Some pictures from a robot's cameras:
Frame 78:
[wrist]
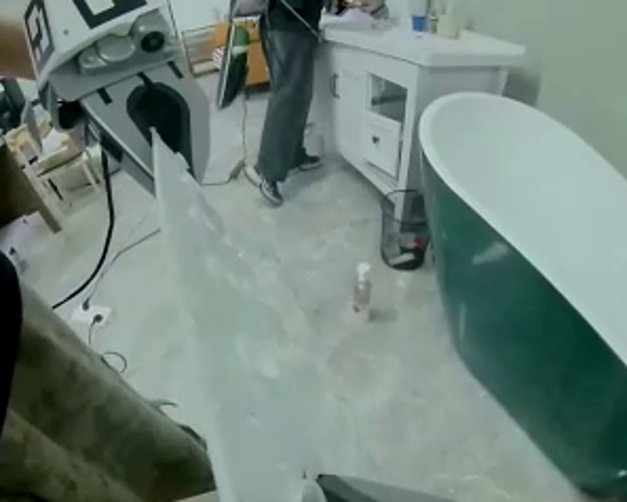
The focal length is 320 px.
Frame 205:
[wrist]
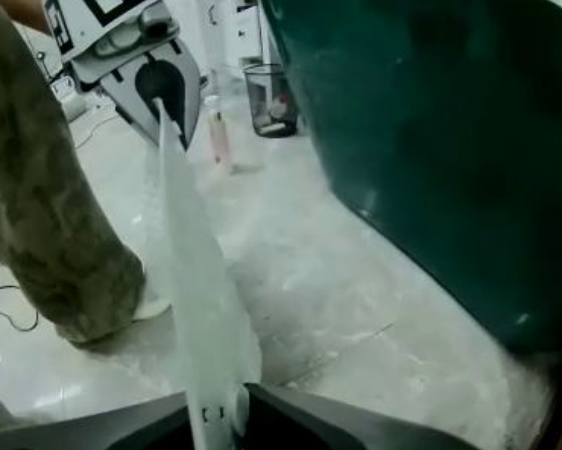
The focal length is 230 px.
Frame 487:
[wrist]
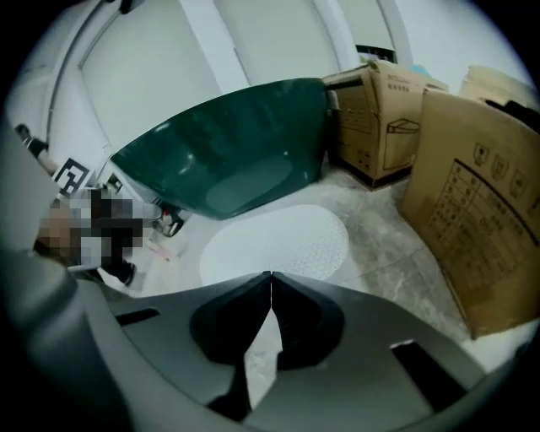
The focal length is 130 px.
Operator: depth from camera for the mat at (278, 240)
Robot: 54.9 cm
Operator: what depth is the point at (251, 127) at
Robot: 44.9 cm
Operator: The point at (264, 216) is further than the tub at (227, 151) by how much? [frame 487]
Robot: 20.0 cm
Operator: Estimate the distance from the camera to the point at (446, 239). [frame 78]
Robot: 83.3 cm
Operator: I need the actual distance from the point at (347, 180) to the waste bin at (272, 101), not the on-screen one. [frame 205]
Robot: 56.2 cm
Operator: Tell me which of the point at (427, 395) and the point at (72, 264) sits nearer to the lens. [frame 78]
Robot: The point at (427, 395)
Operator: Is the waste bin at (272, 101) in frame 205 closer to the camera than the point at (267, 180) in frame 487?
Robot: Nope
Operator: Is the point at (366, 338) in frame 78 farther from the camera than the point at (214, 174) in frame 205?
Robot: Yep
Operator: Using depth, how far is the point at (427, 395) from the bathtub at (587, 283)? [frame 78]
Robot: 68.8 cm
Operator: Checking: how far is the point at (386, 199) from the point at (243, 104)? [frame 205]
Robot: 116.1 cm
